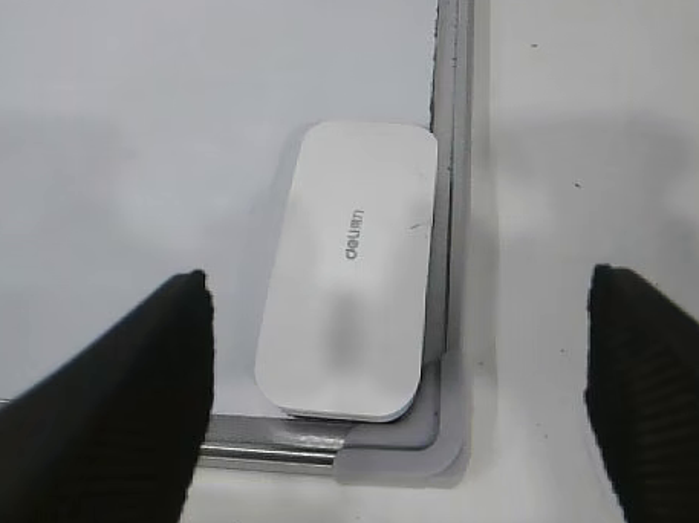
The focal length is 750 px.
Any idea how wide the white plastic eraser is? Roughly 0.057 m.
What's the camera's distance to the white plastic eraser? Roughly 0.268 m.
